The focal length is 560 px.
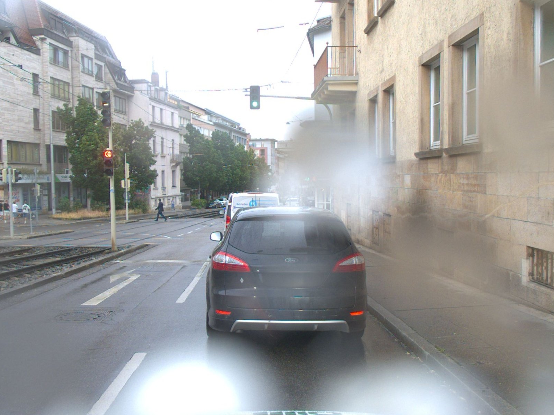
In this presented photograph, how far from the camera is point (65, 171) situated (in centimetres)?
5685

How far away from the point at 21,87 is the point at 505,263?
167ft

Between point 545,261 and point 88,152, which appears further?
point 88,152

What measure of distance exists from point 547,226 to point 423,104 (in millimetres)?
5430

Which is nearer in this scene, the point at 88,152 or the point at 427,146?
the point at 427,146

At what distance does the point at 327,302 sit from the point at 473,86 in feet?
20.2

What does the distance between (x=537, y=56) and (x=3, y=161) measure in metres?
48.4

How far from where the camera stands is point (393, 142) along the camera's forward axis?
597 inches

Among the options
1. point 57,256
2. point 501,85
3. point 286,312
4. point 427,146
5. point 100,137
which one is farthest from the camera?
point 100,137

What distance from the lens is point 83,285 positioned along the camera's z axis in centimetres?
1055

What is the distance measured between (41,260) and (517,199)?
14.5 metres

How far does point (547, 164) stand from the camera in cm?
694

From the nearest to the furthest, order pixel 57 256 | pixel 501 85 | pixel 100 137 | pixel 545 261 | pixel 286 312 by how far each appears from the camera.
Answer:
1. pixel 286 312
2. pixel 545 261
3. pixel 501 85
4. pixel 57 256
5. pixel 100 137

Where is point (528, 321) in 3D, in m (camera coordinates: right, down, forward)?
(2.85, 1.24, 6.40)

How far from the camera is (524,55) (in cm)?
751

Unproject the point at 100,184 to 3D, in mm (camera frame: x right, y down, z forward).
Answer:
(-18454, -2266, 58164)

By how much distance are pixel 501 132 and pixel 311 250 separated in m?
4.17

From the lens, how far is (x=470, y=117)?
32.6ft

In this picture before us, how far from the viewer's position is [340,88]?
18785mm

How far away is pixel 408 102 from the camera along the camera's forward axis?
12.9 metres

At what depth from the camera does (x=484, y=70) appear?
28.6ft

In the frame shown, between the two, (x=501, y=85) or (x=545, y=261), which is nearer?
(x=545, y=261)

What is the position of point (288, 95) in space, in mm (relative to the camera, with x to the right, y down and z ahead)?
(526, -4701, 24589)
